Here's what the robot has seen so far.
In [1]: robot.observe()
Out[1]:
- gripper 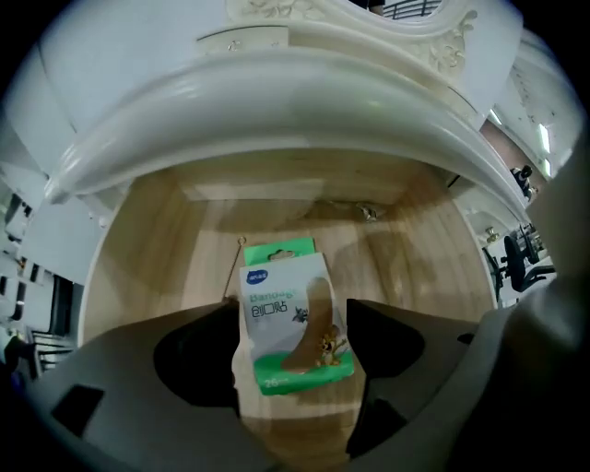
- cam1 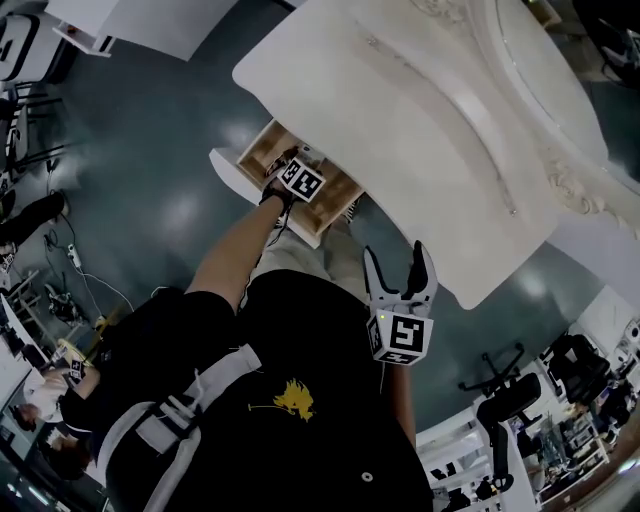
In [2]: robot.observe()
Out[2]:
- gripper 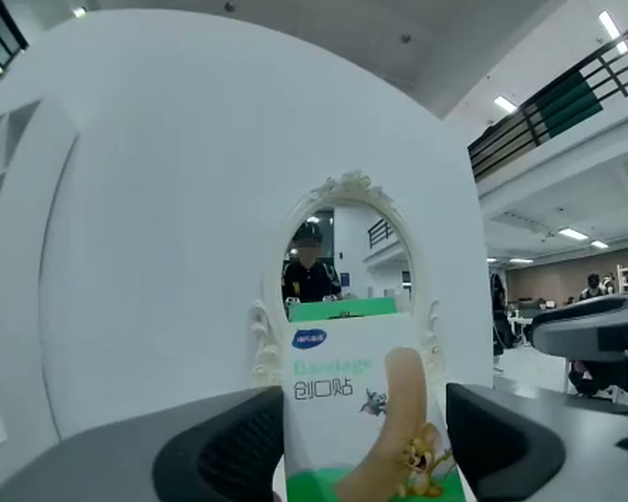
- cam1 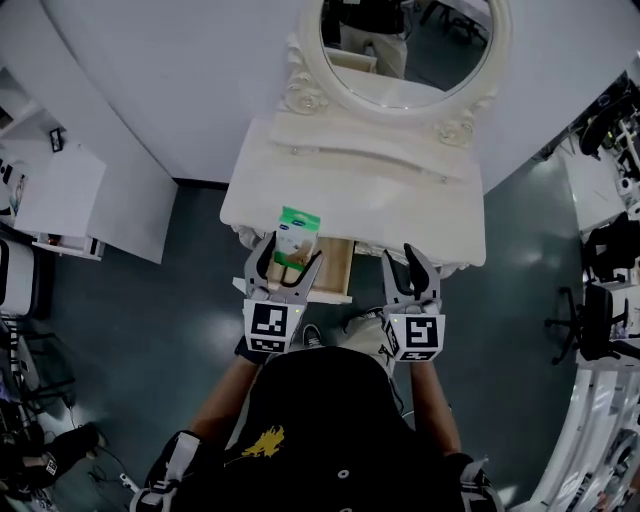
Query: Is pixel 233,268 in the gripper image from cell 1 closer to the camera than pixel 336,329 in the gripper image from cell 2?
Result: no
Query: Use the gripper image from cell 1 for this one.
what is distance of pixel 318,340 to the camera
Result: 9.4 cm
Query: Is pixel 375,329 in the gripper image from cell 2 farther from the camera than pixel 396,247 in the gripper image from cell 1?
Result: no
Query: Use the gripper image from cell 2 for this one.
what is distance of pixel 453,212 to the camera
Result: 84.1 cm
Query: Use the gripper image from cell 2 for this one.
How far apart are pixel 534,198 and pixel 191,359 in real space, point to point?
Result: 386.7 cm
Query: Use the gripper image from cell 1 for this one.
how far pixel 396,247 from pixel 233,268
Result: 21.7 cm
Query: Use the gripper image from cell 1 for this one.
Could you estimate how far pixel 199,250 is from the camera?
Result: 16.6 cm
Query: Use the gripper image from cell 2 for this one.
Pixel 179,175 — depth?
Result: 72.1 cm
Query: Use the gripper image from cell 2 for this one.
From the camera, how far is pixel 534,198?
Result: 203.1 cm
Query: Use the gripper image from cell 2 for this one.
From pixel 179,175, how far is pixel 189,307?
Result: 44.5 cm
